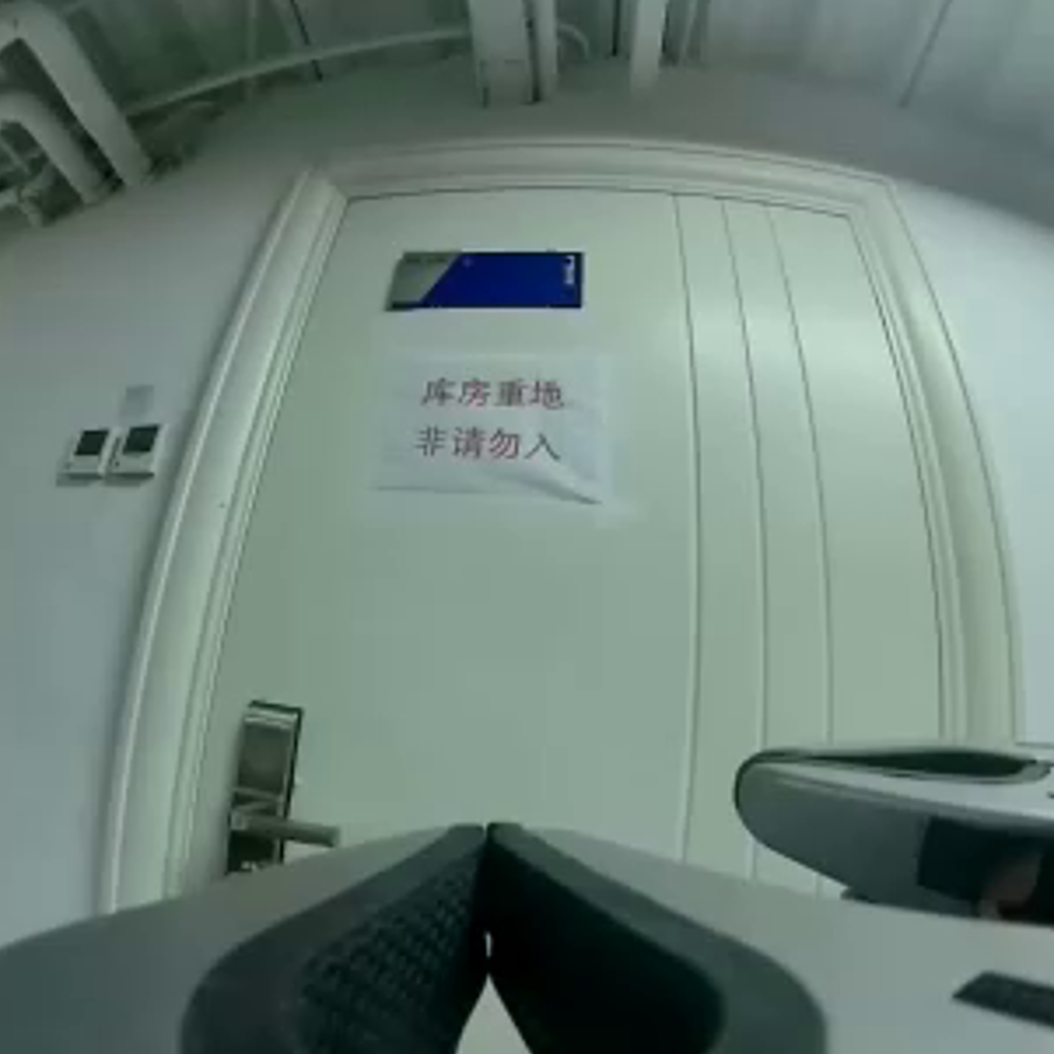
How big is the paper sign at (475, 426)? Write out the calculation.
Actual span ≈ 28.6 cm
Endpoints: (384, 424), (608, 431)
Apparent span = √((608 - 384)² + (431 - 424)²) = 224 px
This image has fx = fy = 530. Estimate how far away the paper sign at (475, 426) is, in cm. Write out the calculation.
Distance from the camera = focal length × actual span / apparent span = 530 × 28.6 / 224 = 67.7 cm
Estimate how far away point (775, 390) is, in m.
0.617
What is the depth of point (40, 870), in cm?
56.1
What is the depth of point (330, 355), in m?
0.724
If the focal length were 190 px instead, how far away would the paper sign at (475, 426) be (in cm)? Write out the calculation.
Distance from the camera = focal length × actual span / apparent span = 190 × 28.6 / 224 = 24.3 cm
